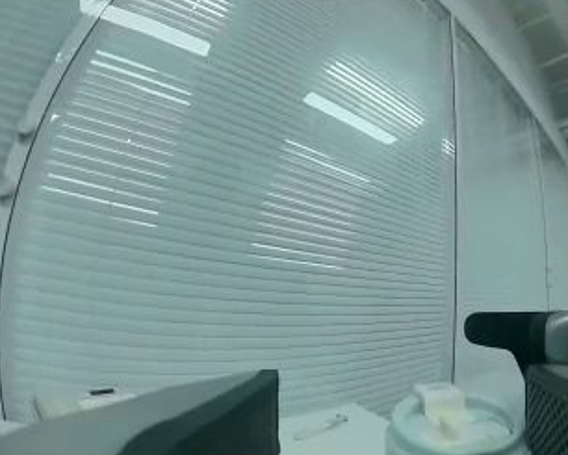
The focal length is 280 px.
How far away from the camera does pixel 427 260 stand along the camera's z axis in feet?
2.503

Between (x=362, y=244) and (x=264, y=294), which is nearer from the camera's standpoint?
(x=264, y=294)

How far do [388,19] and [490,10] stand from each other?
1.365 metres

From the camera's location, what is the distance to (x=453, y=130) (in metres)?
0.909

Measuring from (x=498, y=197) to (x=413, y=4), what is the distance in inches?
37.92

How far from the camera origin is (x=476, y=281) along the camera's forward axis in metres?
0.844

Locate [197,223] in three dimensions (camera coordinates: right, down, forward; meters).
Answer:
(-0.160, -0.007, 0.551)

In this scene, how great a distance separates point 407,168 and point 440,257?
0.311 meters

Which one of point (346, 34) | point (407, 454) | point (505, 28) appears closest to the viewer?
point (407, 454)

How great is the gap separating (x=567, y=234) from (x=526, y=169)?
103.2 cm

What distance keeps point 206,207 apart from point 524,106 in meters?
2.107

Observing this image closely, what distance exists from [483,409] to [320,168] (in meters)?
0.607

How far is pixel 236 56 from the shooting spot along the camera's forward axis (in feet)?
2.016

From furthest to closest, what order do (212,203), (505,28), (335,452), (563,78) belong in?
(563,78) > (505,28) > (212,203) > (335,452)

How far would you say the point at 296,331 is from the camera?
1.934ft

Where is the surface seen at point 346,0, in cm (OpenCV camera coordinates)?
(13.8, -73.9, 77.6)

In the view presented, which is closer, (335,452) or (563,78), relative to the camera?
(335,452)

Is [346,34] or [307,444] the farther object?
[346,34]

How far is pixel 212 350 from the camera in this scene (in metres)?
0.527

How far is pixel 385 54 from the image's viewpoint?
2.671 ft

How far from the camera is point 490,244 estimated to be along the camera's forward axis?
0.922 m

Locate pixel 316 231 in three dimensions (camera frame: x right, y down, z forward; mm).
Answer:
(72, 8, 643)

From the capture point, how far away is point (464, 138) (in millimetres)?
939
